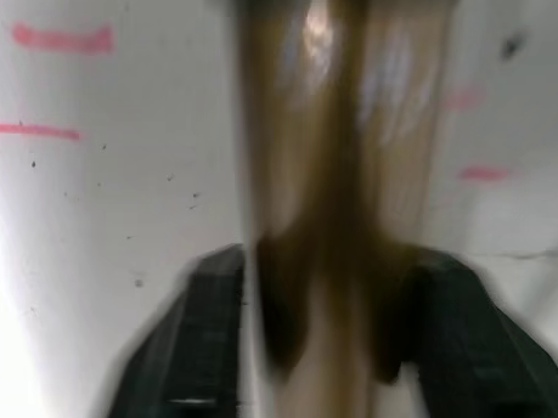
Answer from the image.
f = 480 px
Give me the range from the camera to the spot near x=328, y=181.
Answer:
7.3cm.
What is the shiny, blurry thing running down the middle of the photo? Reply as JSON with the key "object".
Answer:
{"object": "shiny brown or brass-coloured cylinder-like object"}
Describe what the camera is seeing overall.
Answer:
A shiny, brownish object stands out of focus in the middle of the view, with dark gripper fingers on both sides near the bottom. Behind it is a pale surface with a few pink or red marks and scattered dark specks.
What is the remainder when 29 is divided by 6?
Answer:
The remainder is 5, because 6 times 4 is 24 and 29 minus 24 is 5.
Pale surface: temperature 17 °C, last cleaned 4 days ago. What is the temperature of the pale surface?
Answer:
17 °C
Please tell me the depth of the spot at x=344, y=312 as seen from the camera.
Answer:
7.9cm.
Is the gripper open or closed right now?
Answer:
The gripper looks partly open, with its dark fingers on either side of the object between them.
